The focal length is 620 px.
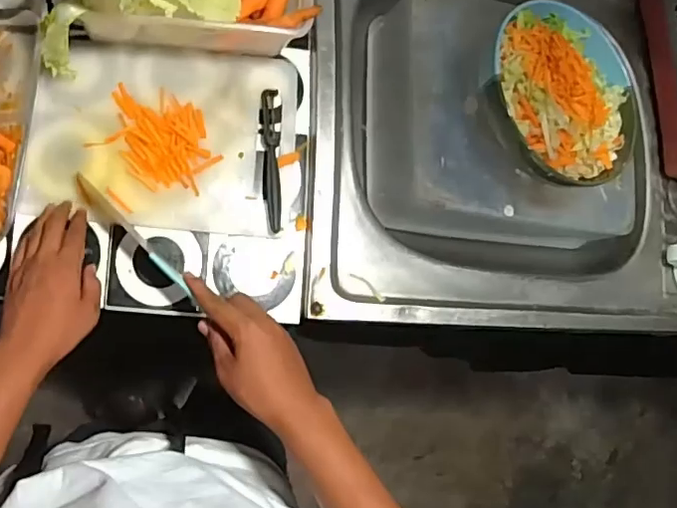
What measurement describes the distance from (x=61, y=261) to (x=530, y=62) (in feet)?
1.69

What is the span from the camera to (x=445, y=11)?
0.69 metres

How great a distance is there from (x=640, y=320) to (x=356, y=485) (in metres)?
0.52

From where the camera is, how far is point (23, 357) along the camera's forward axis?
444 millimetres

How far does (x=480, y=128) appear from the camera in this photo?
66.8cm

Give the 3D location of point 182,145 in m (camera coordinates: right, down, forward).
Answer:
(-0.157, -0.111, 0.605)

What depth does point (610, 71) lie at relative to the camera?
670mm

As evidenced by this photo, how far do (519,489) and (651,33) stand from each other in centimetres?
117.3

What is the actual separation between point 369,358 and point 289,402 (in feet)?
3.57

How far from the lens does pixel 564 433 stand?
65.12 inches

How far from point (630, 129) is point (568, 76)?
11.0 cm

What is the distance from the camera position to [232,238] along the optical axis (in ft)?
2.04

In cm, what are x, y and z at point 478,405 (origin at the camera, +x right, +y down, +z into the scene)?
(38.8, 39.1, 157.6)

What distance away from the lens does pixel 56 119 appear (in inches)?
22.47

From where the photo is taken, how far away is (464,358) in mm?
1545

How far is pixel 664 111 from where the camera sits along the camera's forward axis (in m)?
0.80

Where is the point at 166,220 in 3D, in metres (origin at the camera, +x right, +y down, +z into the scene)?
(-0.173, -0.035, 0.602)
